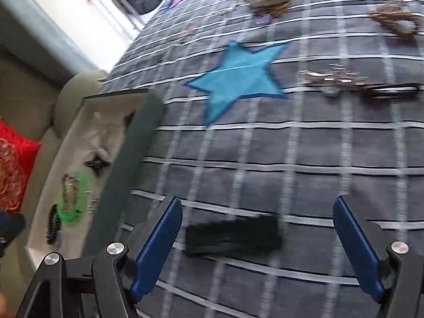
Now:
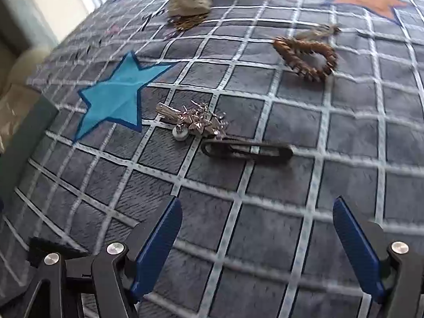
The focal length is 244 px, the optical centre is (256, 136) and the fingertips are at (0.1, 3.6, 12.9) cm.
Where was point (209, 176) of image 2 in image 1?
[368, 117]
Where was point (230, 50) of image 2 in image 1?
[332, 26]
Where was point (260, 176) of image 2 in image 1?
[402, 109]
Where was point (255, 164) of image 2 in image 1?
[397, 101]
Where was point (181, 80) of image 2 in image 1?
[306, 53]
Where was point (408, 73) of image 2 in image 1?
out of view
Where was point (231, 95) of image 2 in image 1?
[356, 57]
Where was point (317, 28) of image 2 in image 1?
[391, 1]
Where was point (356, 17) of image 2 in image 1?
out of view
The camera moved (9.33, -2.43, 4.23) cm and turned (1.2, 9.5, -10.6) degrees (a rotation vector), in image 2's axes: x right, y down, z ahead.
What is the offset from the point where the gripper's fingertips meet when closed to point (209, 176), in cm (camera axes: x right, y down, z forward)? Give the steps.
In image 1: (368, 117)
Lens distortion: too large to triangulate
Depth ~ 15.5 cm
Right of the camera = (x - centre x) * depth / focal length = (209 - 256) * 15.5 / 244 = -3.0 cm
Down from the camera = (y - centre y) * depth / focal length = (176 - 136) * 15.5 / 244 = 2.5 cm
From the fingertips = (right, down, depth) - fingertips = (-3.0, 2.5, 15.5) - (0.1, 3.6, 12.9) = (-3.1, -1.1, 2.6) cm
Between the fingers? no
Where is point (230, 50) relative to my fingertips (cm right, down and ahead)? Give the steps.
In image 1: (332, 26)
Lens distortion: too large to triangulate
Depth ~ 22.9 cm
Right of the camera ~ -2.5 cm
Down from the camera ~ -8.5 cm
From the fingertips = (right, down, depth) - fingertips = (-2.5, -8.5, 22.9) - (0.1, 3.6, 12.9) = (-2.6, -12.1, 10.0) cm
Between the fingers? no
